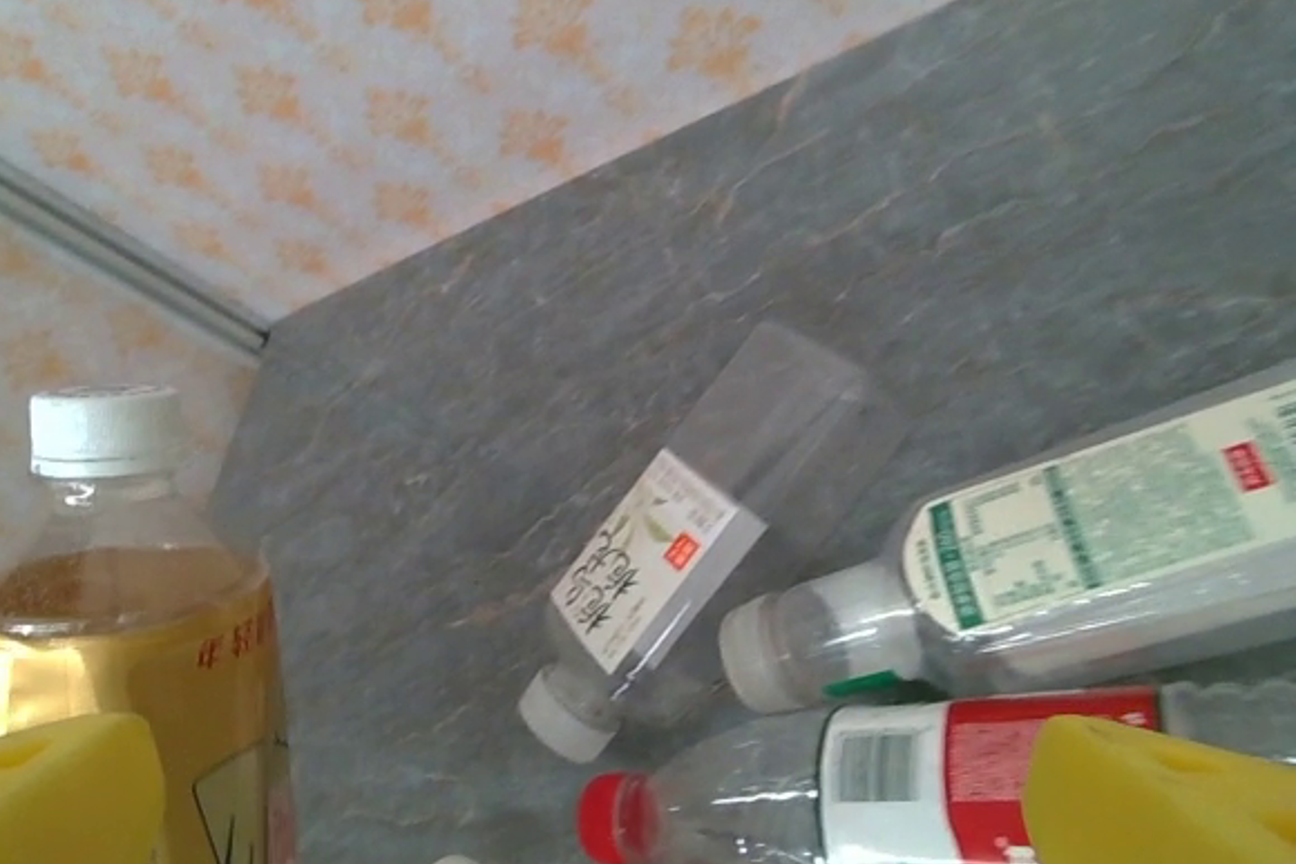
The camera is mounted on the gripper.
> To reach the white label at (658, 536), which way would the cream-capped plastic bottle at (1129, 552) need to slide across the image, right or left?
left
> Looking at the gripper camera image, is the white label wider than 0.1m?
no
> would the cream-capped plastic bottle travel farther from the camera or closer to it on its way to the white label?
farther
